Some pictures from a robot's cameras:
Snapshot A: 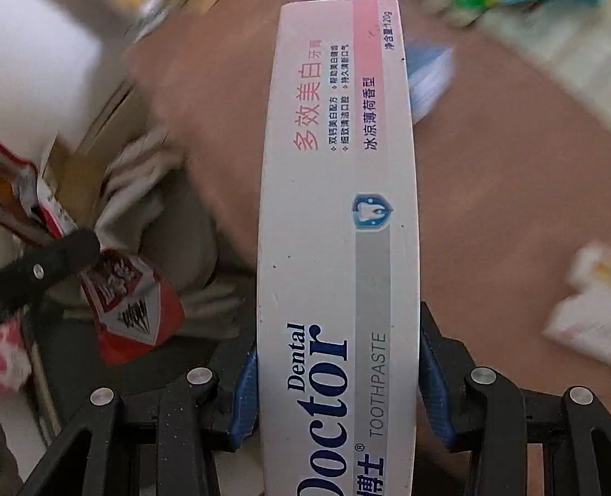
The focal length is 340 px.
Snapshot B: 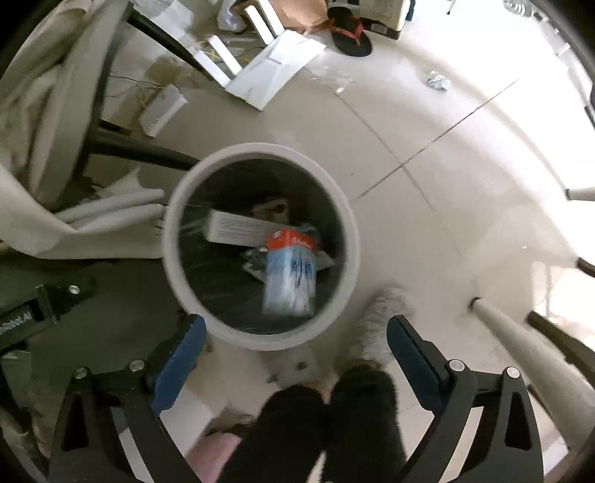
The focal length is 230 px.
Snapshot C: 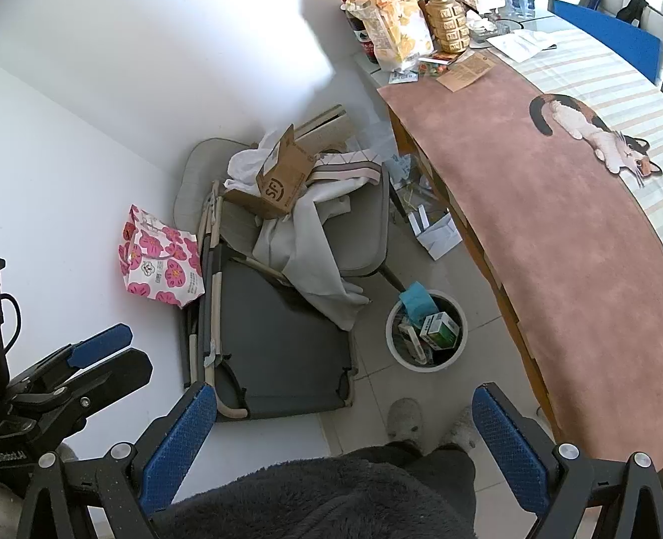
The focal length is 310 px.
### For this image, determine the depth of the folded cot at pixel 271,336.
0.827 m

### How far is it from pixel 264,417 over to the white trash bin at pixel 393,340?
0.452 m

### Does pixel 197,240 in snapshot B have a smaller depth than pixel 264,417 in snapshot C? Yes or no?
Yes

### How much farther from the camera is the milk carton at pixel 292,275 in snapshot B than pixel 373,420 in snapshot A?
0.173 m

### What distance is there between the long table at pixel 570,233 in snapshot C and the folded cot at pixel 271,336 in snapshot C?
0.745 m

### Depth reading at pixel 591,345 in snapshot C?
0.311 m

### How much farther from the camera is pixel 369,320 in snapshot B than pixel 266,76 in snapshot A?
0.136 m

